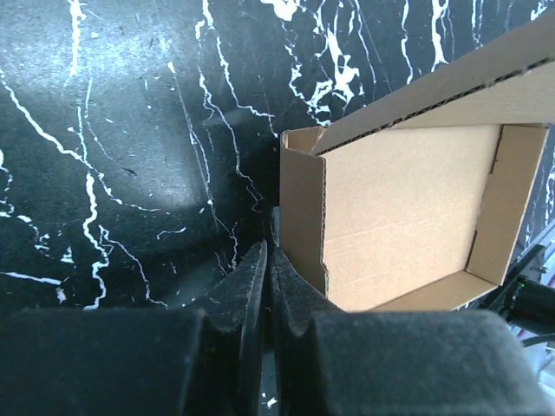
* **estimated depth of point (306,253):** 0.15 meters
* **viewer distance to point (112,102):** 0.12 meters
* **dist point (306,253) to point (396,271):** 0.12 meters
* **larger camera distance point (396,271) or point (112,126):** point (396,271)
* **point (189,79) vs point (495,167) nearer:** point (189,79)
* **point (146,283) depth:** 0.15 meters
* **distance between point (495,167) and point (112,126):** 0.27 meters
